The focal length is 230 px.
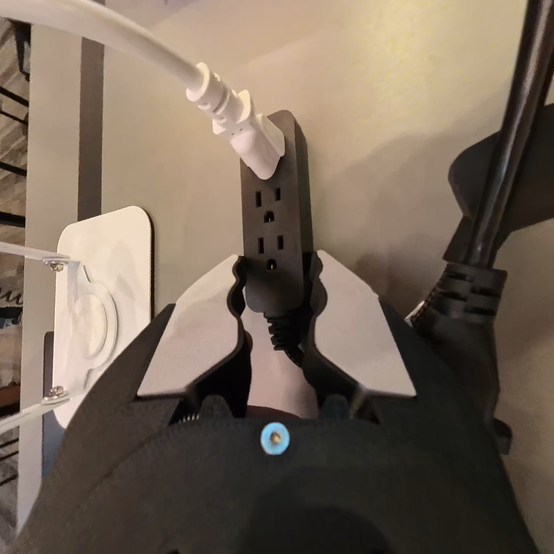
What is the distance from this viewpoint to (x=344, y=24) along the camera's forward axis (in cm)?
14.7

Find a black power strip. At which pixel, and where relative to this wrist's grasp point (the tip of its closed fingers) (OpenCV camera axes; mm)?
(276, 209), offset (-1, -28, -10)

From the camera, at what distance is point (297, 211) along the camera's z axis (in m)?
0.127

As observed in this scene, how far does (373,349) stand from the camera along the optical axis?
7.2 centimetres

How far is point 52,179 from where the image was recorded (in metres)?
0.304

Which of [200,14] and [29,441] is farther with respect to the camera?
[29,441]

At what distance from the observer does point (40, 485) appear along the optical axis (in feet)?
0.920

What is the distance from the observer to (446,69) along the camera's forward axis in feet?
0.403

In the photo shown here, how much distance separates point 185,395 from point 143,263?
186 millimetres

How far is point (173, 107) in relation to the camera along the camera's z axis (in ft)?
0.693

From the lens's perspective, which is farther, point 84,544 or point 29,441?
point 29,441

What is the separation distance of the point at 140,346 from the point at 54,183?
1.186ft

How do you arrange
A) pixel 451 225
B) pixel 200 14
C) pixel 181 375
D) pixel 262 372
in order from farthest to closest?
pixel 200 14 > pixel 262 372 > pixel 451 225 > pixel 181 375

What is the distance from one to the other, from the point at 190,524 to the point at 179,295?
0.572ft

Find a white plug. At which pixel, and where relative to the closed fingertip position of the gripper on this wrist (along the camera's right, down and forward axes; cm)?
[255,140], offset (-1.1, -5.5, -3.0)

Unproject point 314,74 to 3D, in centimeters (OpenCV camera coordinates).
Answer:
(2.5, -13.5, 15.5)

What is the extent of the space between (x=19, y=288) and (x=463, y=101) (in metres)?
2.966

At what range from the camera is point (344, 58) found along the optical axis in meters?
0.146

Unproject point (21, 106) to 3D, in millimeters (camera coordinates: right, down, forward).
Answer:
(-2420, -1616, 2204)
